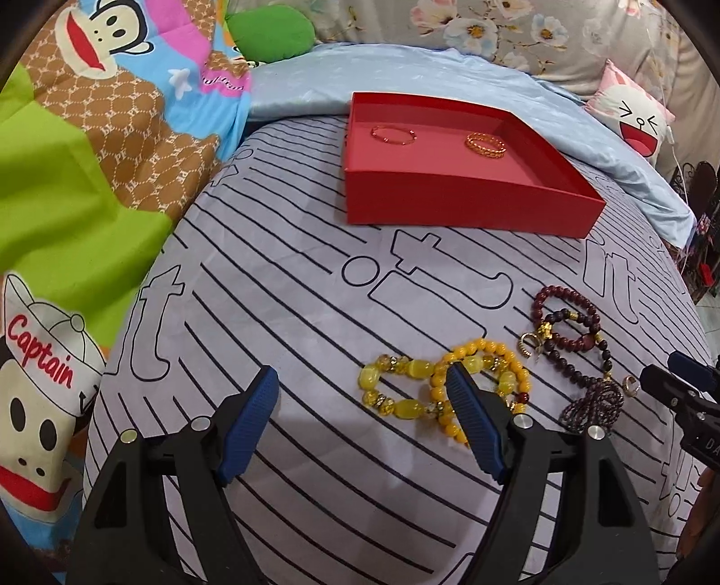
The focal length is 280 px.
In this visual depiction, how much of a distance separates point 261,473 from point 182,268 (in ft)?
0.529

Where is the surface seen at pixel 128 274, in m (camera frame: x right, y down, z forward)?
(-0.209, -0.017, 0.185)

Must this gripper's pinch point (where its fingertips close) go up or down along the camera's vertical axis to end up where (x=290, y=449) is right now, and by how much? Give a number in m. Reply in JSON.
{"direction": "down", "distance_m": 0.045}

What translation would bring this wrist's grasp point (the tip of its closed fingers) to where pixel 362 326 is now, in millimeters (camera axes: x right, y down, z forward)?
(1, -15, 31)

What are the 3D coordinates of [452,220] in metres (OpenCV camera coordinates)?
(0.072, -0.057, 0.204)

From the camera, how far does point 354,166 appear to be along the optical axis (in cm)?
26.1

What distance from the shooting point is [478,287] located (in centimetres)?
17.8

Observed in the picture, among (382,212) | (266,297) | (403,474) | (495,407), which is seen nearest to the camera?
(495,407)

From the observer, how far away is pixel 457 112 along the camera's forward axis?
0.321 m

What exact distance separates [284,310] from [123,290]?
17.0 centimetres

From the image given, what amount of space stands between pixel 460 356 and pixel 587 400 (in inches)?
3.77

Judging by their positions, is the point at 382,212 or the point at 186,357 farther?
the point at 382,212

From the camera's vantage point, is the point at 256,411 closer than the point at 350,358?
Yes

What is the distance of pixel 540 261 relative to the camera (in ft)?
0.635

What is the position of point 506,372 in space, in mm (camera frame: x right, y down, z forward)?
(85, 47, 141)

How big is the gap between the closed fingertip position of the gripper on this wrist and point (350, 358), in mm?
21

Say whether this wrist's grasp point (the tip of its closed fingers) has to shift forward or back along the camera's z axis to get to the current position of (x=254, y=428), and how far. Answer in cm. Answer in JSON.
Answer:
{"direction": "back", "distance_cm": 4.4}

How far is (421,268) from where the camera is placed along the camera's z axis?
18.7 cm

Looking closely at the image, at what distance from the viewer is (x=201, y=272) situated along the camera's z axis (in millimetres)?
184

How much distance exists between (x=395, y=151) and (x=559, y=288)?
22.5cm

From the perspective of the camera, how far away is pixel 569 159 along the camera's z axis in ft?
1.098

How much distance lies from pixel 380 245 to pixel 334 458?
0.145 metres

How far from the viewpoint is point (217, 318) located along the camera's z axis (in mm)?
162

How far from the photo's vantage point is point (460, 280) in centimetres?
18.1

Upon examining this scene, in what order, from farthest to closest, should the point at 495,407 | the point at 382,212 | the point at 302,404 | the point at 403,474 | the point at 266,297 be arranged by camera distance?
the point at 382,212, the point at 266,297, the point at 302,404, the point at 403,474, the point at 495,407

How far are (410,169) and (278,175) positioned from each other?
0.135 metres

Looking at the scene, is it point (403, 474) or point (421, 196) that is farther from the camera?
point (421, 196)
